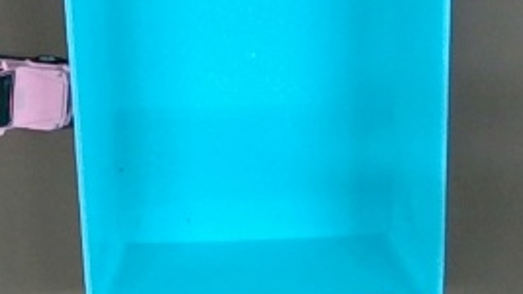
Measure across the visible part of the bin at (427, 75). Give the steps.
Actual size ≈ 24.0 cm
Edge pixels: (71, 82), (449, 67)
Size in the image = √((449 − 71)² + (82 − 67)²) = 378 px
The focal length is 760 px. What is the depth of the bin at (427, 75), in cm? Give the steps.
Distance from the camera = focal length × actual size / size in the image = 760 × 24.0 / 378 = 48.3 cm
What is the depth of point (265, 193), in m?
0.588
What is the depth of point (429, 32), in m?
0.485
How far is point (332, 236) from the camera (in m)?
0.594
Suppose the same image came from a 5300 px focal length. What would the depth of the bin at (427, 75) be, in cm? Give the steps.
Distance from the camera = focal length × actual size / size in the image = 5300 × 24.0 / 378 = 336.5 cm
